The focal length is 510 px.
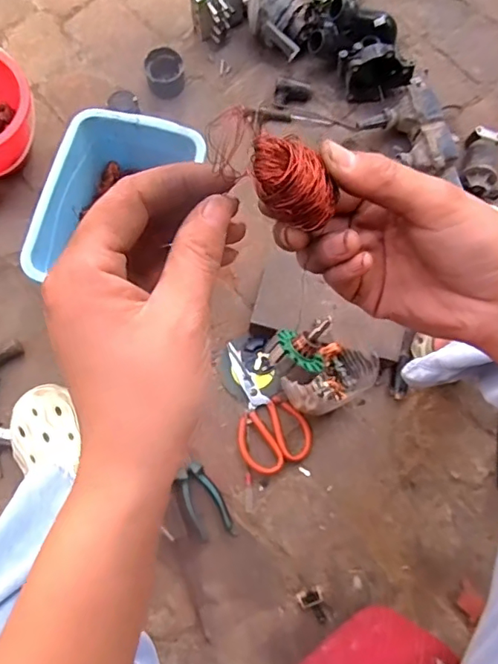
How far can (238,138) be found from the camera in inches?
33.69

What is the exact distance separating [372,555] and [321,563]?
2.96 inches

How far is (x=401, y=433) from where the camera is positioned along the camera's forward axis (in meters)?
0.778

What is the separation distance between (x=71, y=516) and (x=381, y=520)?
644 mm

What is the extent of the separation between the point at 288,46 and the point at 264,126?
129mm

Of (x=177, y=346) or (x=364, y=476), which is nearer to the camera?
(x=177, y=346)

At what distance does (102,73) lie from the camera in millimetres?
880

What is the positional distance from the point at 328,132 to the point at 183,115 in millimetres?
251

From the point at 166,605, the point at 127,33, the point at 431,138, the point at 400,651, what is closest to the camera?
the point at 400,651

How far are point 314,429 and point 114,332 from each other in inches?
24.43

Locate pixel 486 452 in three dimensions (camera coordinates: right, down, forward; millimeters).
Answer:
(357, 182, 773)

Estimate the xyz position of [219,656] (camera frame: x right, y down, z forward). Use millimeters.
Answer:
(-40, 446, 705)

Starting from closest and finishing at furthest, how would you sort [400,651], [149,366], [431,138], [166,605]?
1. [149,366]
2. [400,651]
3. [166,605]
4. [431,138]

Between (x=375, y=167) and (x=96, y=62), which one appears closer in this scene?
(x=375, y=167)

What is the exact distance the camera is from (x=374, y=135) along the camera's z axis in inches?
34.33

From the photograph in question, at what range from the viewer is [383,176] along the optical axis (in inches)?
8.63

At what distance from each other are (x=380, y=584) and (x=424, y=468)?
0.584 feet

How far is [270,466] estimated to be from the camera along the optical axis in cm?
75.5

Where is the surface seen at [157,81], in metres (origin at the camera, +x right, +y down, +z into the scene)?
(-0.149, -0.406, 0.831)

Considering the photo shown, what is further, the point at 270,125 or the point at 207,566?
the point at 270,125

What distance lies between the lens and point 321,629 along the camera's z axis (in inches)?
28.12

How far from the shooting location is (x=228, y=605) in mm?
719

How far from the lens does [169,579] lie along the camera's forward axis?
0.726m
